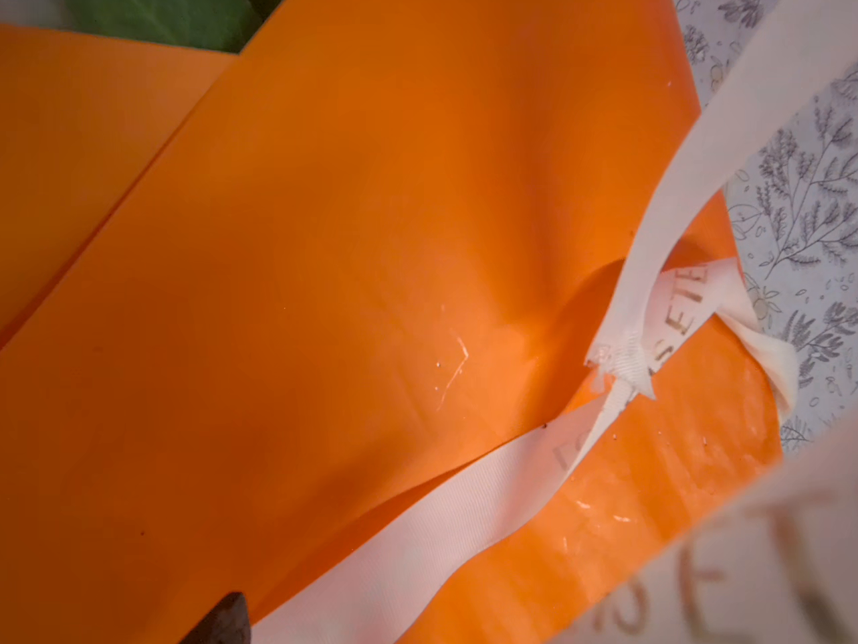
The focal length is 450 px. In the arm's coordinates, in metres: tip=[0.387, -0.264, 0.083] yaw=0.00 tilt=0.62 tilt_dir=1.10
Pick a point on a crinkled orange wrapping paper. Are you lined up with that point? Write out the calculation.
Crinkled orange wrapping paper: at (380, 218)
Going straight down, the gripper lands at: (379, 553)
Offset right in the picture ≈ -0.004 m
Offset up in the picture ≈ 0.090 m
Picture right, in the arm's axes = (cos(yaw), sin(yaw)) = (cos(0.00), sin(0.00)) = (1.000, 0.000)
Picture up, in the arm's axes = (-sin(yaw), cos(yaw)) = (0.000, 1.000)
Move = offset right × picture right + offset up × picture up = -0.004 × (1.000, 0.000) + 0.090 × (0.000, 1.000) = (-0.004, 0.090) m
Target = tip + move = (0.387, -0.264) + (-0.004, 0.090) = (0.383, -0.174) m
Length of the move = √((-0.004)² + 0.090²) = 0.090 m
Lined up (within 0.02 m)? 0.090 ≥ 0.02, so no
